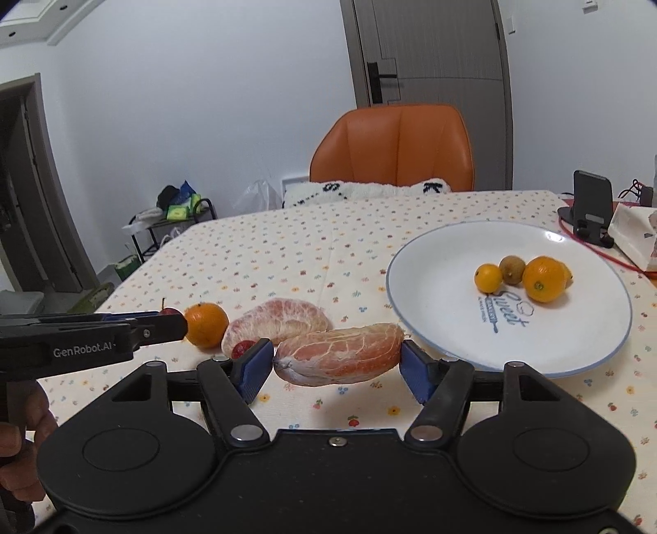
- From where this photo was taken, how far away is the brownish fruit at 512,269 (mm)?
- 237 mm
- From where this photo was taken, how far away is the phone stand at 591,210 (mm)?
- 300 mm
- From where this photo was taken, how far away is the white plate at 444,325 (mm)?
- 225 mm
